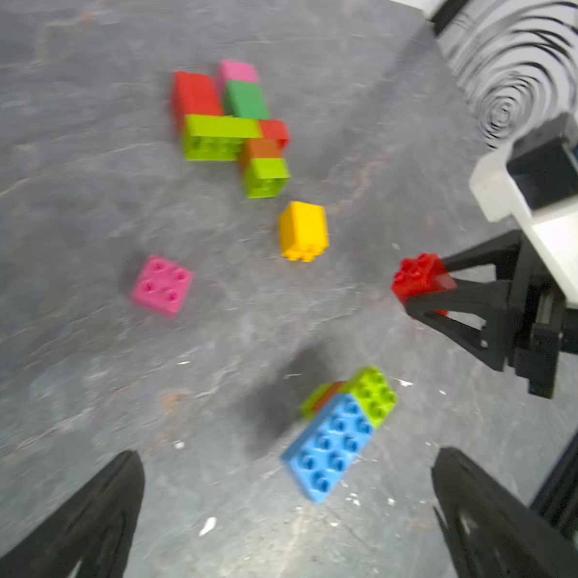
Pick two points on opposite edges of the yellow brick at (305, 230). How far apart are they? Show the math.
Real size ≈ 4.4 cm
Edge pixels: (280, 233), (326, 229)
Size in the image = √((326 − 280)² + (233 − 229)²) = 46 px
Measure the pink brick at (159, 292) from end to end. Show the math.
Real size ≈ 3.5 cm
Edge pixels: (152, 310), (171, 262)
Size in the image = √((171 − 152)² + (310 − 262)²) = 52 px
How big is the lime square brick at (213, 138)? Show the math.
Real size ≈ 5.3 cm
Edge pixels: (183, 137), (245, 140)
Size in the image = √((245 − 183)² + (140 − 137)²) = 62 px
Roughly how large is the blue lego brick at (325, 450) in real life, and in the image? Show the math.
Real size ≈ 6.4 cm
Edge pixels: (296, 484), (362, 409)
Size in the image = √((362 − 296)² + (484 − 409)²) = 100 px
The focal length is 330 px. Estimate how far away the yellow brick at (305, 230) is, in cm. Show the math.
Distance = focal length × real size / size in the image = 330 × 4.4 / 46 = 31.6 cm
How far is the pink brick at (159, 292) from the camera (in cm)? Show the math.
Distance = focal length × real size / size in the image = 330 × 3.5 / 52 = 22.2 cm
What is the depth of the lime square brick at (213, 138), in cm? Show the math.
Distance = focal length × real size / size in the image = 330 × 5.3 / 62 = 28.2 cm
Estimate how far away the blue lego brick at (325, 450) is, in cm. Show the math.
Distance = focal length × real size / size in the image = 330 × 6.4 / 100 = 21.1 cm
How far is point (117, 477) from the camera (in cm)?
8.4
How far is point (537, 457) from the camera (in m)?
0.409
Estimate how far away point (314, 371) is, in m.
0.295
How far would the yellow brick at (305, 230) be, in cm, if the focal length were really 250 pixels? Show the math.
Distance = focal length × real size / size in the image = 250 × 4.4 / 46 = 23.9 cm
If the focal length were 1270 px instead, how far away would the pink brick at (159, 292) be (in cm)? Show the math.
Distance = focal length × real size / size in the image = 1270 × 3.5 / 52 = 85.5 cm
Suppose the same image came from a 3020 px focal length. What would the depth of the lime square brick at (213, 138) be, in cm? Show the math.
Distance = focal length × real size / size in the image = 3020 × 5.3 / 62 = 258.2 cm
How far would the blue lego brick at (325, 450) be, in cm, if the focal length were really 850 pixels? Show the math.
Distance = focal length × real size / size in the image = 850 × 6.4 / 100 = 54.4 cm
